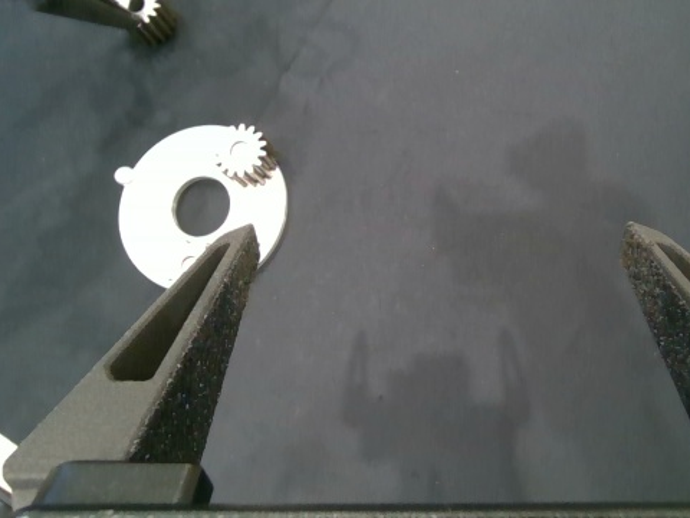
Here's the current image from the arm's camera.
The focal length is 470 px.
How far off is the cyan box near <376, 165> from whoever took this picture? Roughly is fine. I can't tell, because I don't see any cyan box.
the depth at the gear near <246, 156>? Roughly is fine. Approximately 15 inches
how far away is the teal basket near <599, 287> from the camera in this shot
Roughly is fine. I can't see the teal basket here.
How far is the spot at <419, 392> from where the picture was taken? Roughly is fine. Approximately 13 inches
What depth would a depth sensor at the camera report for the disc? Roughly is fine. Approximately 15 inches
